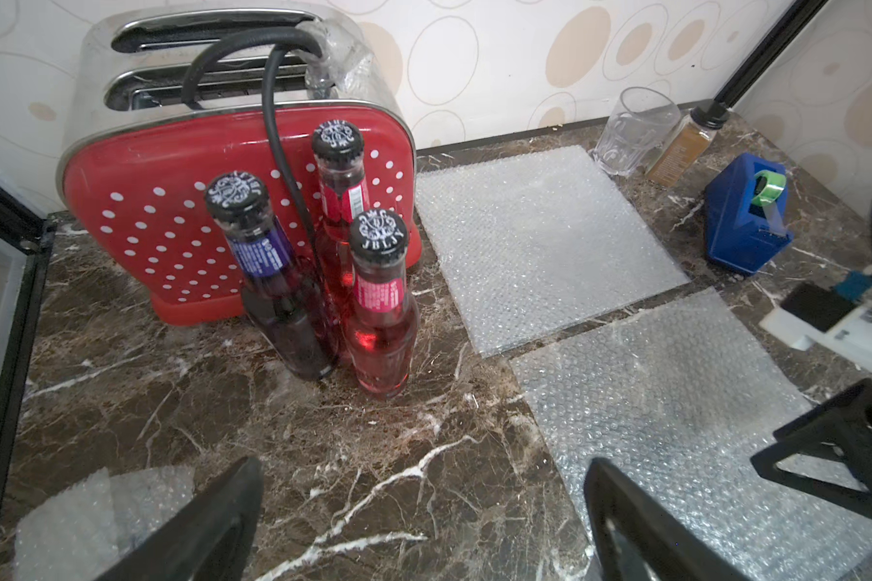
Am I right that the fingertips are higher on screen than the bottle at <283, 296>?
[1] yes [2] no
[2] no

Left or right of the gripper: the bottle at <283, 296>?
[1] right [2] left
[2] left

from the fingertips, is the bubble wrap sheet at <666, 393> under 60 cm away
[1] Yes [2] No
[1] Yes

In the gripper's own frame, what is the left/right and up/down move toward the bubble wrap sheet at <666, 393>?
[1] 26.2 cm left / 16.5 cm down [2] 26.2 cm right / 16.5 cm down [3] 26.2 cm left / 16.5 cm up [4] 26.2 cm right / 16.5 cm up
[2] 26.2 cm right / 16.5 cm down

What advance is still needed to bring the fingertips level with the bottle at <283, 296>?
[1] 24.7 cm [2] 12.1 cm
[2] 12.1 cm

